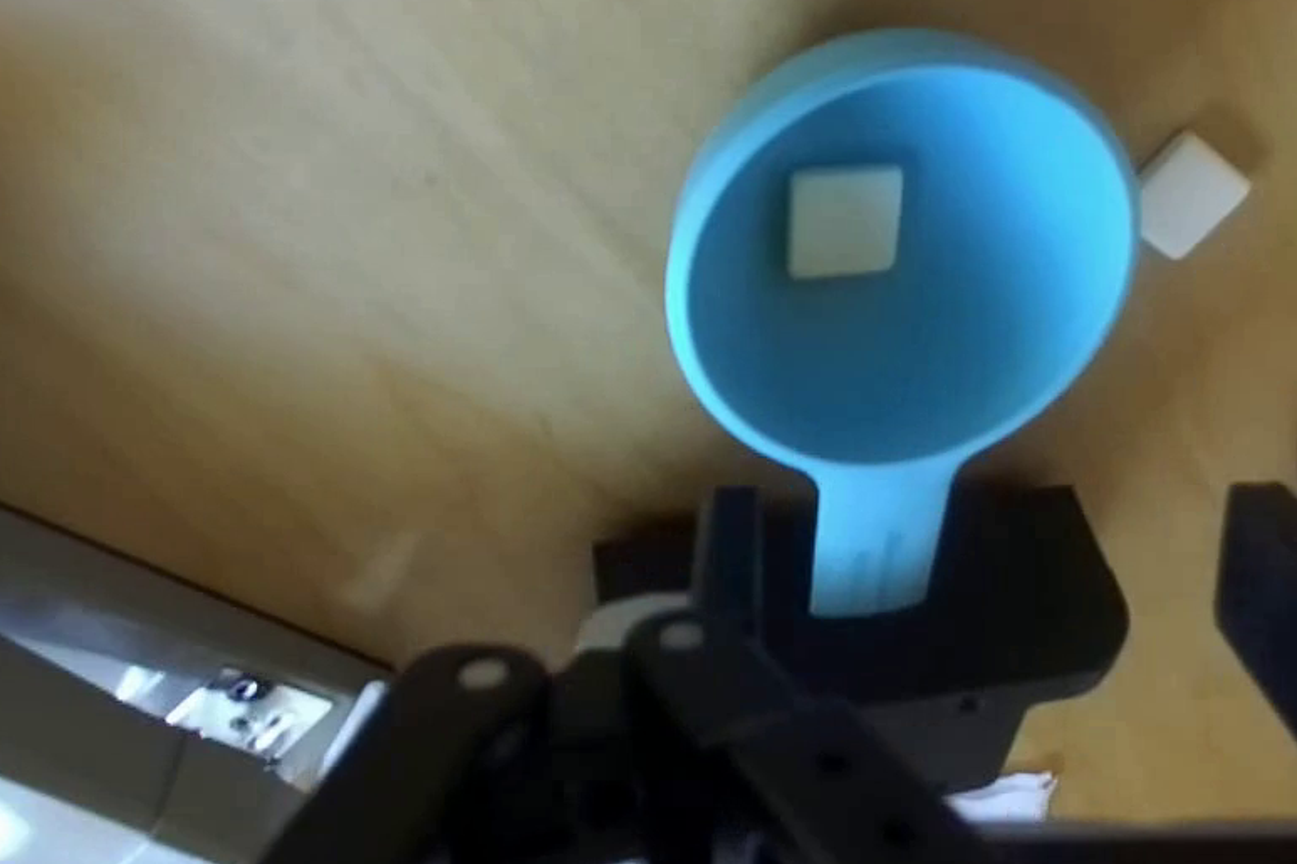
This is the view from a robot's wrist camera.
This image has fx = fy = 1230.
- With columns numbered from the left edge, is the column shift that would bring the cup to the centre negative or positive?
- negative
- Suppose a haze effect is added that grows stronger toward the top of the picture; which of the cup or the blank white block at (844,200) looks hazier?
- the blank white block
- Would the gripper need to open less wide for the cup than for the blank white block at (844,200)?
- no
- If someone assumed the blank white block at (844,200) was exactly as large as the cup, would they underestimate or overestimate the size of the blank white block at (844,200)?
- overestimate
